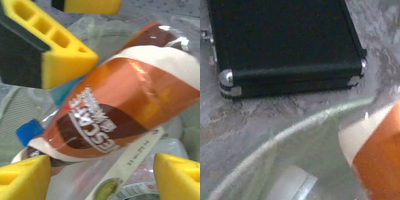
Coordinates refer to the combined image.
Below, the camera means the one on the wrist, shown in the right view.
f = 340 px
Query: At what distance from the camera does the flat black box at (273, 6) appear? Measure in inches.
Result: 19.3 in
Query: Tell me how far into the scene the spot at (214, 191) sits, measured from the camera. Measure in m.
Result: 0.135 m
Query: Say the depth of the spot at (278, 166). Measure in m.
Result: 0.159 m
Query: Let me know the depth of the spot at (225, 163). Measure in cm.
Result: 42.7 cm
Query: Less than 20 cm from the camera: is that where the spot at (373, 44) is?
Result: No
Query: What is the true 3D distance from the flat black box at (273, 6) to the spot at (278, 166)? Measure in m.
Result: 0.371 m
